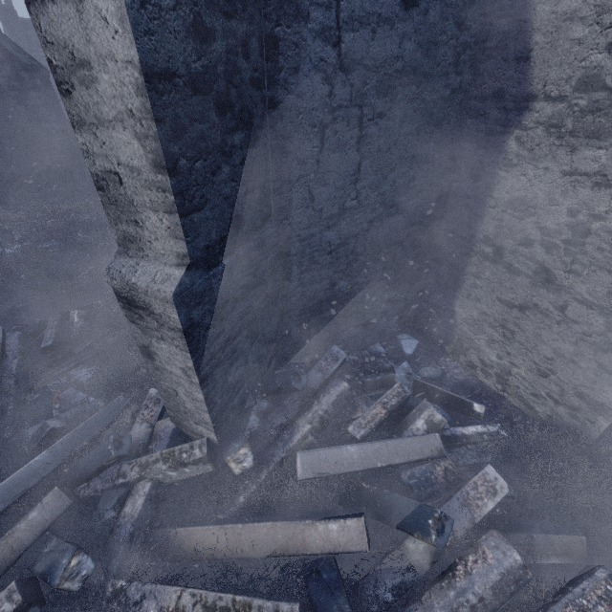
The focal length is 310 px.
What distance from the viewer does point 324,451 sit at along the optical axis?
281cm

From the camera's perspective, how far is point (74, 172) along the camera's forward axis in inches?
468

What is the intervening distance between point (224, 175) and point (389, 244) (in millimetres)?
2374

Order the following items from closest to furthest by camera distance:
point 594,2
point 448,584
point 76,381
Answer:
point 448,584
point 594,2
point 76,381

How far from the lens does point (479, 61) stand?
3135mm

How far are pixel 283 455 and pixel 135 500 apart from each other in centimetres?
131

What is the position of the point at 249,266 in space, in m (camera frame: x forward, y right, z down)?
(2.60, -0.48, -0.34)

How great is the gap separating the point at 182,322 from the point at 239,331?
75 cm

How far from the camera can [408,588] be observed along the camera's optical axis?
7.22ft

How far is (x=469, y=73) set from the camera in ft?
10.3

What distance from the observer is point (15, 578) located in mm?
2234

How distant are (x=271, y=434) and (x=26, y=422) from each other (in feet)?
9.00

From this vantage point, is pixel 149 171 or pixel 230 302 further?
pixel 230 302

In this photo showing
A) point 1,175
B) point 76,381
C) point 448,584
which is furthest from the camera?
point 1,175

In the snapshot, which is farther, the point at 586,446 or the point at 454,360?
the point at 454,360

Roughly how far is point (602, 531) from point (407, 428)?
64.8 inches

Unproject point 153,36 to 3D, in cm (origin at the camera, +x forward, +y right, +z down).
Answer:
(140, -70, -123)

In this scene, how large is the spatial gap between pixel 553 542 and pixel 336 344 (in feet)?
9.10

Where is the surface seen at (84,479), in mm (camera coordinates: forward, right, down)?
(2684, -1941, 1522)

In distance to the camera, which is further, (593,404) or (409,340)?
(409,340)

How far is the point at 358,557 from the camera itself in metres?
2.38

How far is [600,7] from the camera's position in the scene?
2354 mm

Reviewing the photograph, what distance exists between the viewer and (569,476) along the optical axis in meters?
2.89
